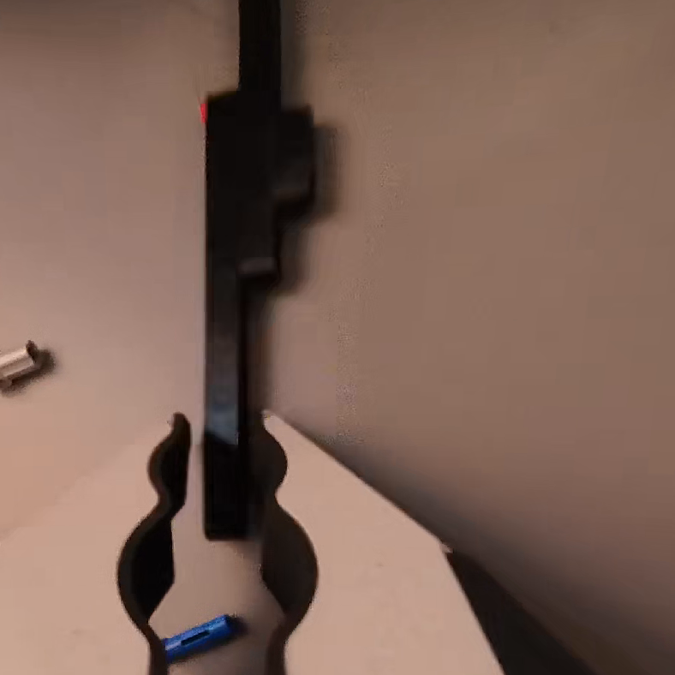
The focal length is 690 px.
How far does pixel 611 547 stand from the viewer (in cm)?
13.5

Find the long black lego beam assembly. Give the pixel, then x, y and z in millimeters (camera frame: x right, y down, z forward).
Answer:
(244,204), at (-23, -27, 163)

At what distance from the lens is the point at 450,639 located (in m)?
0.078

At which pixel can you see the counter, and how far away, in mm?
(645, 204), 156 mm

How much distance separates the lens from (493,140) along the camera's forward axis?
16.6 cm

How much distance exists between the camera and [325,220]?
16.7cm
